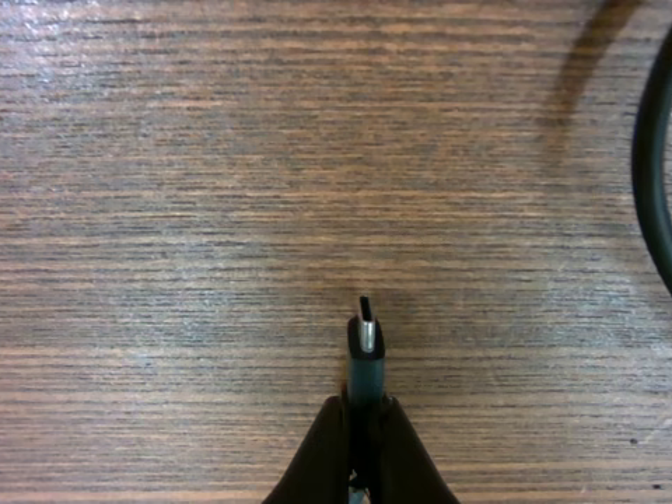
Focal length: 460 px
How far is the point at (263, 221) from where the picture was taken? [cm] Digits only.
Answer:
7.9
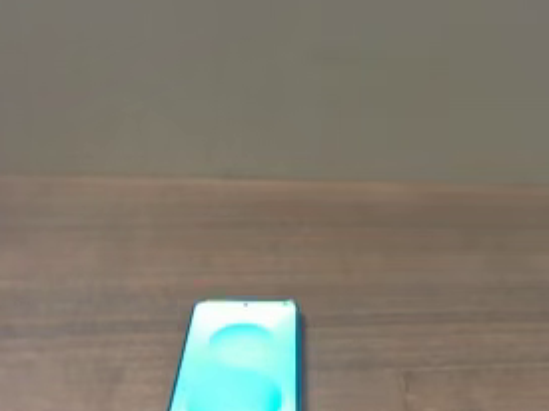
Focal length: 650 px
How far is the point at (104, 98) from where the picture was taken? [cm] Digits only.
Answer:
60.1
